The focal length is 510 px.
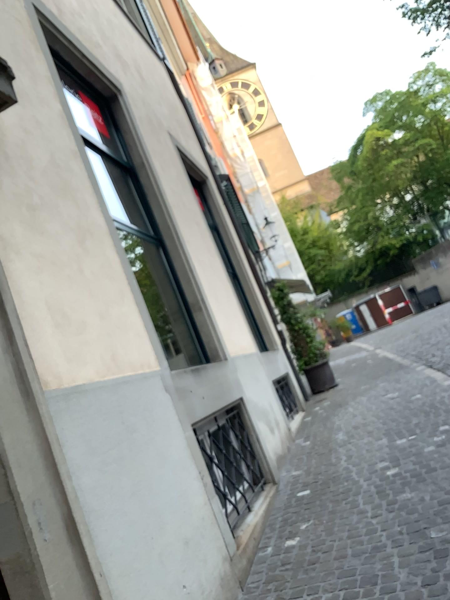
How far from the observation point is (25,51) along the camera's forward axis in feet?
11.6

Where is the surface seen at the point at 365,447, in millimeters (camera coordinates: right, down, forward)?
(1297, 1385, 4711)

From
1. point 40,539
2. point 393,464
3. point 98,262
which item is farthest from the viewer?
point 393,464

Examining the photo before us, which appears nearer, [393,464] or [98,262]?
[98,262]

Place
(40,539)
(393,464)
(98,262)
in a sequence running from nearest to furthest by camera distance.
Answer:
(40,539) < (98,262) < (393,464)

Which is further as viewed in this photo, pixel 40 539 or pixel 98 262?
pixel 98 262

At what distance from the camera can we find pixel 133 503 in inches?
93.9

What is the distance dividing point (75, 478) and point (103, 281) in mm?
1354

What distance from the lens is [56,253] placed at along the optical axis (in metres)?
2.70

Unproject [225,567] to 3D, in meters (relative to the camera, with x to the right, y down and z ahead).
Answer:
(0.00, 1.59, 3.01)

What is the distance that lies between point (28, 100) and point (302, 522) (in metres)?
3.40

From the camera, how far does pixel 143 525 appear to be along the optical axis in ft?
7.83

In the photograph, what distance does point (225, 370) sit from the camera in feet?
15.2

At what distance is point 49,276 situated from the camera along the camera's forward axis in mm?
2543

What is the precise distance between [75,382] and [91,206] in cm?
144

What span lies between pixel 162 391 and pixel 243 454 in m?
1.55

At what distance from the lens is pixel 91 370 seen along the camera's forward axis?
8.32 ft

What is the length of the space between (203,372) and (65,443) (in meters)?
2.21

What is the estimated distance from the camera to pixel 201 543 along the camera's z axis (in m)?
2.85

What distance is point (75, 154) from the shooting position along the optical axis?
3.45 meters

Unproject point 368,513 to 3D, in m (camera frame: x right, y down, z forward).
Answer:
(0.94, 1.42, 3.37)

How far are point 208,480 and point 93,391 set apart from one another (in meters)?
1.29
